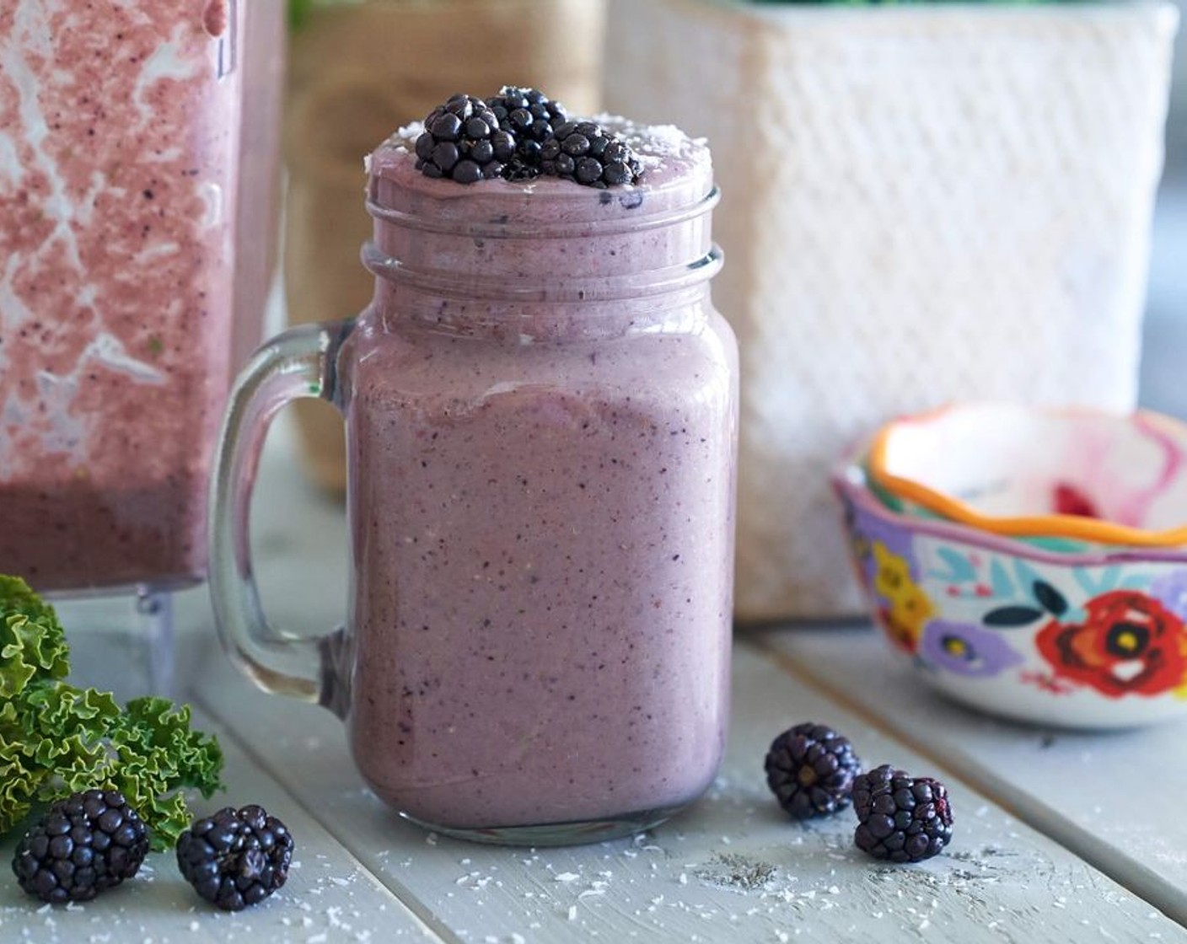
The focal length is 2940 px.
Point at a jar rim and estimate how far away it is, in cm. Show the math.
Position in the image: (538, 226)
Endpoints: (372, 217), (716, 205)
Apparent size = sqrt((716 - 372)**2 + (217 - 205)**2) = 344 px
Actual size ~ 6.5 cm
Depth = focal length * actual size / apparent size = 2940 * 6.5 / 344 = 55.6 cm
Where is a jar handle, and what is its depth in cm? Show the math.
Position in the image: (233, 512)
Endpoints: (261, 686), (276, 337)
Apparent size = sqrt((276 - 261)**2 + (686 - 337)**2) = 349 px
Actual size ~ 7.1 cm
Depth = focal length * actual size / apparent size = 2940 * 7.1 / 349 = 59.8 cm
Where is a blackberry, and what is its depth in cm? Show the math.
Position in the image: (81, 848)
Endpoints: (18, 882), (139, 817)
Apparent size = sqrt((139 - 18)**2 + (882 - 817)**2) = 137 px
Actual size ~ 2.6 cm
Depth = focal length * actual size / apparent size = 2940 * 2.6 / 137 = 55.8 cm
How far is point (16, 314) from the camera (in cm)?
60.3
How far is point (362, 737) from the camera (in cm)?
59.3
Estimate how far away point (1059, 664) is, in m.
0.64
